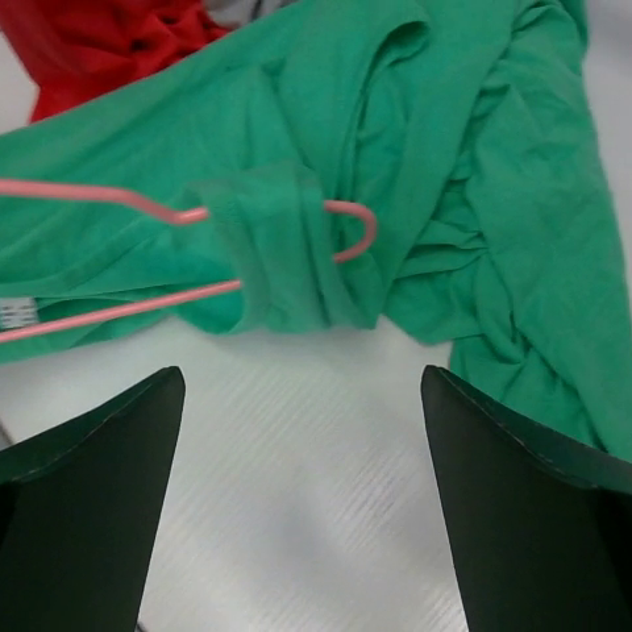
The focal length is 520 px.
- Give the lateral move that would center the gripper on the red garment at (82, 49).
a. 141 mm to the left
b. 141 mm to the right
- a
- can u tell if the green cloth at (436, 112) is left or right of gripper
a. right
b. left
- a
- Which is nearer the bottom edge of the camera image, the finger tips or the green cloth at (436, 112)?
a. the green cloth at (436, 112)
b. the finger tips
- b
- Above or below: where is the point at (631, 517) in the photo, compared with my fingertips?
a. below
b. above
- a
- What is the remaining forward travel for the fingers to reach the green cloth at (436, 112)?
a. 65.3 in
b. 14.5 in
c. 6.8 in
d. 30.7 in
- c
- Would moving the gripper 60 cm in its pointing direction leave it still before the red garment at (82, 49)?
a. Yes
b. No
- b
